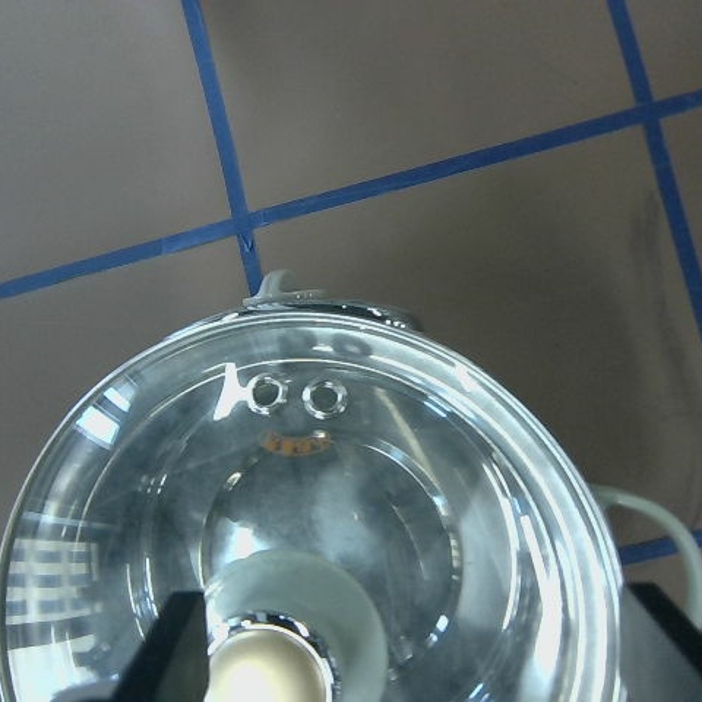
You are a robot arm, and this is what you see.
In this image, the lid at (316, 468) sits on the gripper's left.
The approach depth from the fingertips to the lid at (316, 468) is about 16.3 cm.
